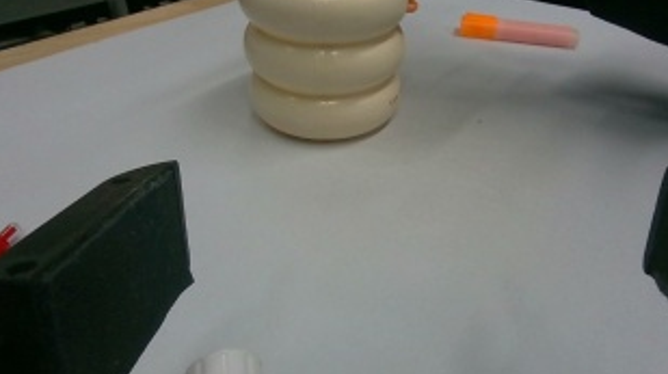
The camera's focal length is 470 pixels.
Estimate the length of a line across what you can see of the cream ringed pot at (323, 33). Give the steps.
Physical size ≈ 9.6 cm
Edge pixels: (246, 37), (403, 53)
Size in pixels = √((403 − 246)² + (53 − 37)²) = 158 px
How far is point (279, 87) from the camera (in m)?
0.285
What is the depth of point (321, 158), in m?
0.288
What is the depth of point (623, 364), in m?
0.183
